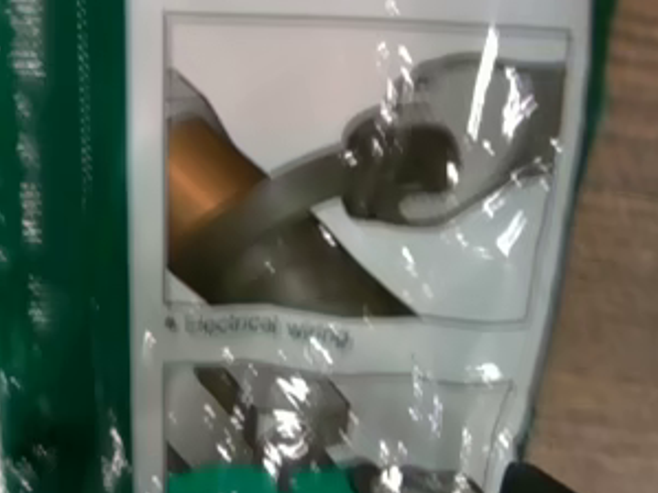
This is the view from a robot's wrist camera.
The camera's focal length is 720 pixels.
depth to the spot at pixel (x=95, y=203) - 0.10 metres
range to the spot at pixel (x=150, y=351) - 0.11 metres
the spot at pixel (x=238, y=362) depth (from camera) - 0.11 metres
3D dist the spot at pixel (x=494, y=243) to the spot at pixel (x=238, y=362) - 0.04 metres
